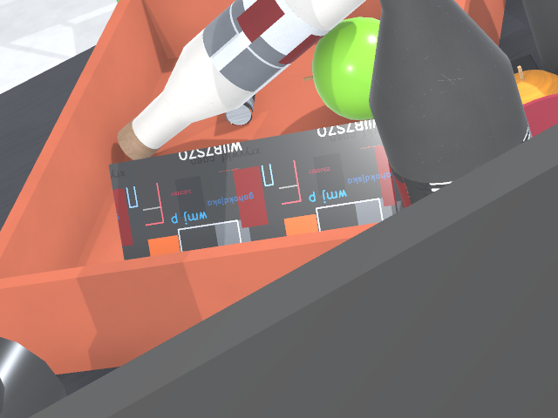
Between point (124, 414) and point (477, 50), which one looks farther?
point (477, 50)

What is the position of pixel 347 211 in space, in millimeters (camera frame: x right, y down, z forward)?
(42, 1, 1027)

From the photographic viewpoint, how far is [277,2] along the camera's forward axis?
3.772 feet

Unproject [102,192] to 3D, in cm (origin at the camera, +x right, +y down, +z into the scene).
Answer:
(-13.1, -1.2, 124.1)

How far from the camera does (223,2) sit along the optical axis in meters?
1.353

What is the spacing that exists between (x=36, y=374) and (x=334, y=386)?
0.383 meters

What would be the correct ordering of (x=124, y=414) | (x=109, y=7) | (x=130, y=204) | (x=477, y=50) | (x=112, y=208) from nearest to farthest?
(x=124, y=414)
(x=477, y=50)
(x=130, y=204)
(x=112, y=208)
(x=109, y=7)

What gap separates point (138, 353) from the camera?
1065 millimetres

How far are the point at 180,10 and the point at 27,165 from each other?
0.178 m

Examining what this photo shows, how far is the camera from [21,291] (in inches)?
41.36

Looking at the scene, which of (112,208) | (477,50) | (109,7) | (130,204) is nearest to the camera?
(477,50)

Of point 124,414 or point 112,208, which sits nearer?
point 124,414

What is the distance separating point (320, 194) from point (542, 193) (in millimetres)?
501

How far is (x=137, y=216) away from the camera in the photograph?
42.25 inches

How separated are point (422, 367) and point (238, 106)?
0.689m

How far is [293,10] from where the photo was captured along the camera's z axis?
1.147m

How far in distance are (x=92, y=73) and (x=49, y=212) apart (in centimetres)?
14.5

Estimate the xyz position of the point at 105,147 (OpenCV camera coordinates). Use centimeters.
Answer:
(-13.0, -4.6, 125.8)

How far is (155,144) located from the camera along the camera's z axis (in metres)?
1.251

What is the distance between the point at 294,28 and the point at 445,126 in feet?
1.114

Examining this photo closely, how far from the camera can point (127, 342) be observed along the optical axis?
1061mm

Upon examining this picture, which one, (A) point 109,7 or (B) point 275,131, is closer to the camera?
(B) point 275,131

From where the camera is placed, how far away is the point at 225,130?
1.271 metres
